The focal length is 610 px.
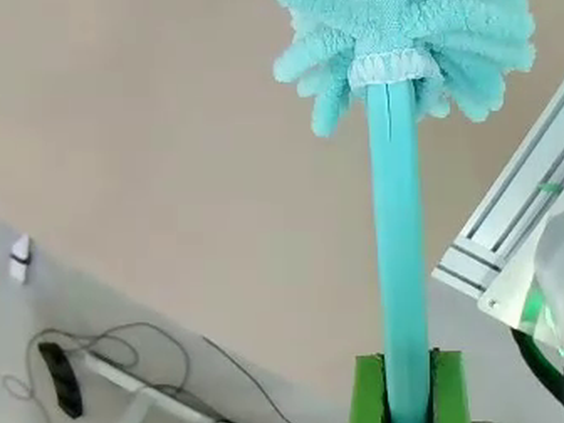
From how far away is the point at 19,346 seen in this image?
2.119m

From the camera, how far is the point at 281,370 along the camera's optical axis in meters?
0.554

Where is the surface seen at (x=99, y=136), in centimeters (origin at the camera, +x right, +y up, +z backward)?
(-15.1, 6.1, -48.6)

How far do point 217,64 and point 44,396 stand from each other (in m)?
2.176

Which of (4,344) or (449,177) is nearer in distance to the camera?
(449,177)

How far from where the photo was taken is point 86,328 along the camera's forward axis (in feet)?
6.350

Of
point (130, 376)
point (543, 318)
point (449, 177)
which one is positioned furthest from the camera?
point (130, 376)

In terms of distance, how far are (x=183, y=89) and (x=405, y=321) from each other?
355 mm

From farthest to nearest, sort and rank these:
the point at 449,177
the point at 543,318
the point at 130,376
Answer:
the point at 130,376, the point at 543,318, the point at 449,177

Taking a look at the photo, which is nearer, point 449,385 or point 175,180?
point 449,385

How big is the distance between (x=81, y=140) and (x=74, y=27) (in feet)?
0.312

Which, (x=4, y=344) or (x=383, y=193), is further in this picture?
(x=4, y=344)

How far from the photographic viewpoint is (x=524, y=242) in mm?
572

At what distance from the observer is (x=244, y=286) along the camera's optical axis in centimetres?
51.7

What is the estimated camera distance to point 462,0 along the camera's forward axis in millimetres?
112

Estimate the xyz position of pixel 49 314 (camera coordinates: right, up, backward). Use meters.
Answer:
(-0.800, -0.345, -1.966)

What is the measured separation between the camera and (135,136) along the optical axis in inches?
18.77

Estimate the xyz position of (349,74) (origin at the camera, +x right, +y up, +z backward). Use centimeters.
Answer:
(1.3, 2.7, -11.8)

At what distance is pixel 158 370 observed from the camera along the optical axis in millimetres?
1924

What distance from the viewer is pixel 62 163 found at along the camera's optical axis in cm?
51.1

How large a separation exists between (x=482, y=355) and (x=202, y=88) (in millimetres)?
1325

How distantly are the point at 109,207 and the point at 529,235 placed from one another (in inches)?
15.65
